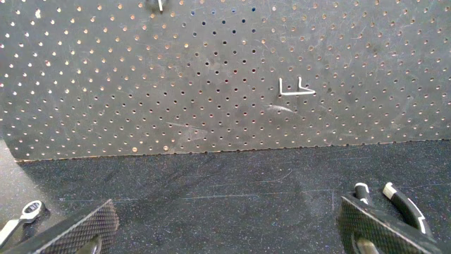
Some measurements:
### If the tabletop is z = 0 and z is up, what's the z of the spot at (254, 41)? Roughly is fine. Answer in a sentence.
Relative to the tabletop, the height of the spot at (254, 41) is 17 centimetres.

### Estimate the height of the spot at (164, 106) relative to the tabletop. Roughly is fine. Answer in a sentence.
Relative to the tabletop, the height of the spot at (164, 106) is 8 centimetres.

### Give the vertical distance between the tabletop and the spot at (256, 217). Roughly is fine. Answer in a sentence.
Relative to the tabletop, the height of the spot at (256, 217) is 0 centimetres.

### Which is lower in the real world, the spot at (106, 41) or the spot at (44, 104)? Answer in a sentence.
The one that's lower is the spot at (44, 104).

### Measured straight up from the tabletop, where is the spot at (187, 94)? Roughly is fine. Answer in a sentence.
Measured up from the tabletop, the spot at (187, 94) is at 10 centimetres.

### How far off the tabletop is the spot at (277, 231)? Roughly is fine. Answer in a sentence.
Measured up from the tabletop, the spot at (277, 231) is at 0 centimetres.

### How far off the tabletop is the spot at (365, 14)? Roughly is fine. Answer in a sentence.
Measured up from the tabletop, the spot at (365, 14) is at 19 centimetres.

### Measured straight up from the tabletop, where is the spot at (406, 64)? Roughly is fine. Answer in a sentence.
The spot at (406, 64) is 13 centimetres above the tabletop.

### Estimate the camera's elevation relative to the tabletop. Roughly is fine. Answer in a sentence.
The camera is 23 centimetres above the tabletop.

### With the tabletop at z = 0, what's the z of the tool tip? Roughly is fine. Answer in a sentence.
To bring its tips level with the tabletop, the hand must descend 15 centimetres.

